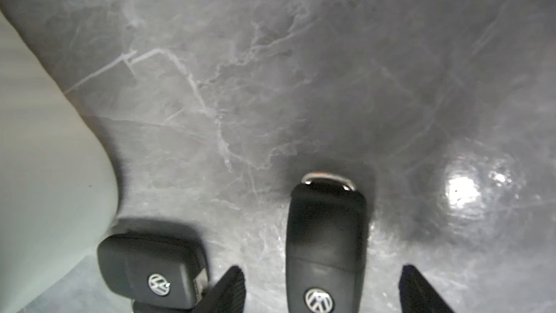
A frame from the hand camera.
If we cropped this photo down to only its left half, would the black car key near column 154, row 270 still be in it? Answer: Yes.
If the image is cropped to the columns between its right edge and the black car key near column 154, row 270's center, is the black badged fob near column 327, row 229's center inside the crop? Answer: Yes.
